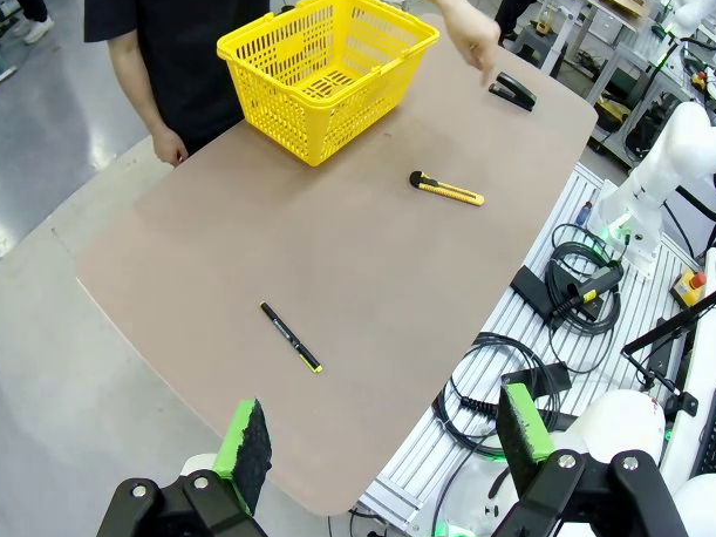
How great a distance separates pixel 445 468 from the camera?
0.676 meters

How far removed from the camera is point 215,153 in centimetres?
75.0

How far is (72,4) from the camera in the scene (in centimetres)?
255.7

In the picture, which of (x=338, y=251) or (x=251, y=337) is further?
(x=338, y=251)

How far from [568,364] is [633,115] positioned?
6.275 ft

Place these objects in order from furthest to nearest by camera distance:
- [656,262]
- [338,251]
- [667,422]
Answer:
[656,262], [667,422], [338,251]

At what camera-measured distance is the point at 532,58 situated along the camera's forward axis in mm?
2521

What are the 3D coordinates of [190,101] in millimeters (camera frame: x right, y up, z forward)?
(-376, 375, 853)

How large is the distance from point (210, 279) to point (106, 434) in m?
1.082

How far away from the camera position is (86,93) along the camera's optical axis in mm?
2053

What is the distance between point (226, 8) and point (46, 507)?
169.3cm

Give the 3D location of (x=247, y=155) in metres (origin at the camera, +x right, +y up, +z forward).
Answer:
(-0.205, 0.211, 0.756)

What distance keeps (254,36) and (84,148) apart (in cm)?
173.5

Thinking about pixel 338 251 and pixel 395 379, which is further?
pixel 338 251

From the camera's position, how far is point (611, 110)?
85.92 inches

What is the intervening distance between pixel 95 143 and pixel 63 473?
160.9 centimetres

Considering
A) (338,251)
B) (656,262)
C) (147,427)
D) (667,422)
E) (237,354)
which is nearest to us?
(237,354)

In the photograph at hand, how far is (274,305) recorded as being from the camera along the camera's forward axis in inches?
24.75

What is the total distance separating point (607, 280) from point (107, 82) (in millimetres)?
2719

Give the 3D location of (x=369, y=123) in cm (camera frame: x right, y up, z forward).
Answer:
(2.3, 28.6, 80.6)

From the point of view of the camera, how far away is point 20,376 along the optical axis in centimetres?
128.0

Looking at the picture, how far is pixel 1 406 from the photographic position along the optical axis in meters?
1.206

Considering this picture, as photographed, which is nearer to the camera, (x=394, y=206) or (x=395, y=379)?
(x=395, y=379)
